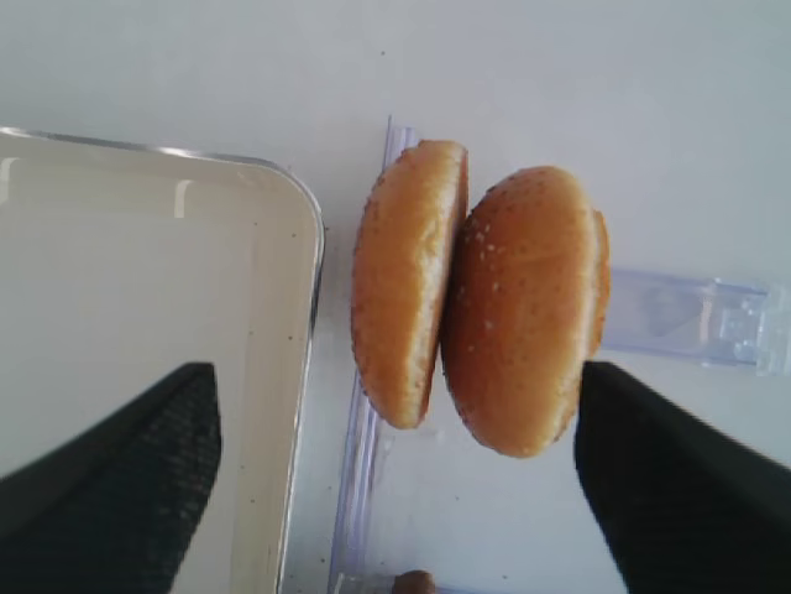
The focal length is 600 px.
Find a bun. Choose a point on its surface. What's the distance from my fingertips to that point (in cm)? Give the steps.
Where the fingertips would meet: pixel (396, 401), depth ~ 12.2 cm
Bun: pixel (415, 209), depth ~ 15.9 cm
Forward = object depth - fingertip depth = 15.9 - 12.2 = 3.7 cm
Right of the fingertips ~ 0.5 cm
Down from the fingertips ~ -4.3 cm
Total distance = sqrt(forward**2 + right**2 + down**2) = sqrt(3.7**2 + 0.5**2 + (-4.3)**2) = 5.7 cm
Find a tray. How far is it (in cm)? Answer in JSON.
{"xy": [150, 260], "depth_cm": 25.3}
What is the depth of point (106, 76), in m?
0.246
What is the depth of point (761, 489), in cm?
7.4
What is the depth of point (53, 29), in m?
0.244
